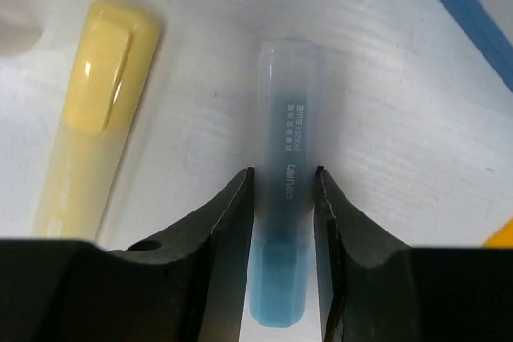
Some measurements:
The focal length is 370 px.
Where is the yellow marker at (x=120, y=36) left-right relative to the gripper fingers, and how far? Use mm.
53 mm to the left

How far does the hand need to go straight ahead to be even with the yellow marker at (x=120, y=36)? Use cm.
~2.0 cm

